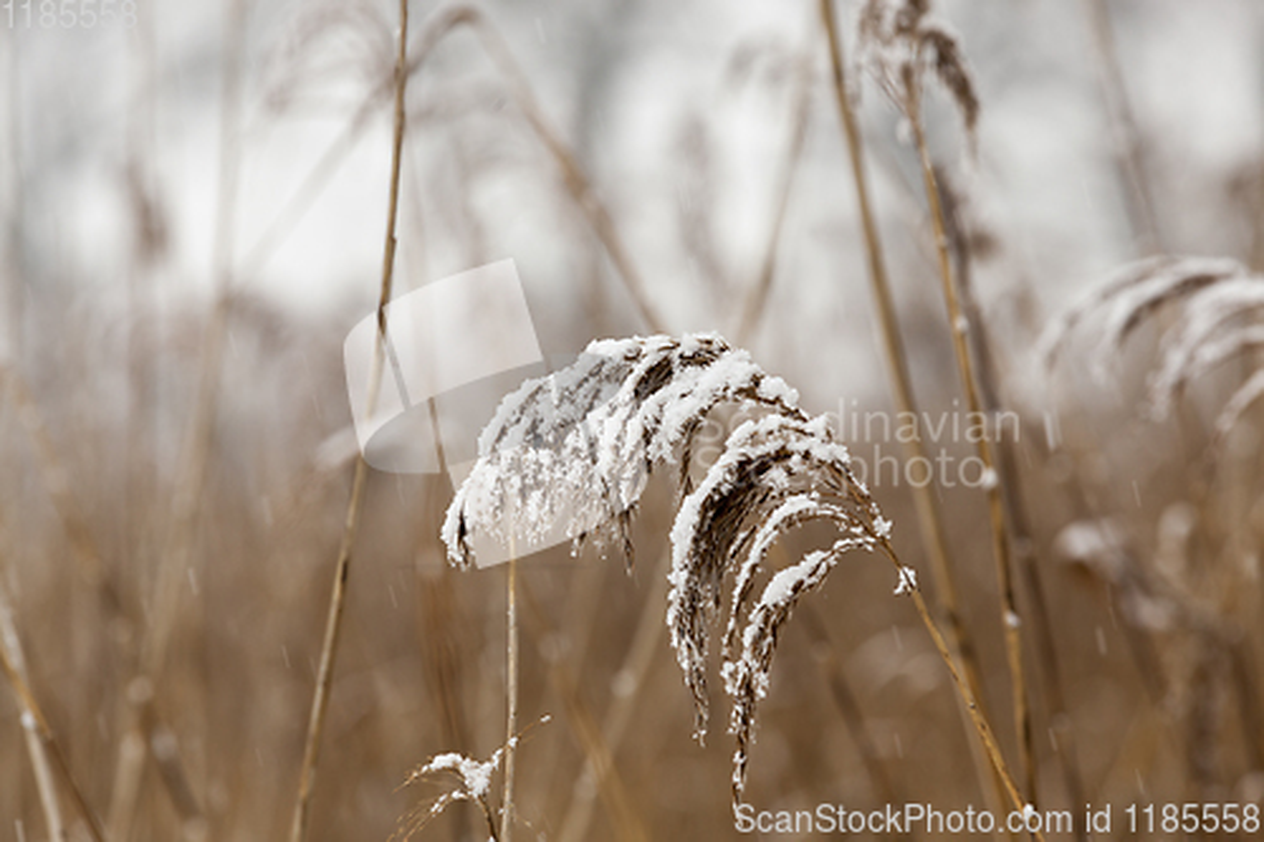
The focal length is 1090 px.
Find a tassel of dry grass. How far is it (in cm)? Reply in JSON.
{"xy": [716, 522], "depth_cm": 45.1}
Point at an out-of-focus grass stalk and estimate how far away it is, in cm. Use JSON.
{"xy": [779, 203], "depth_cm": 82.6}
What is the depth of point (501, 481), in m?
0.46
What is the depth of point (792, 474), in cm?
45.9
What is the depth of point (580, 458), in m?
0.46
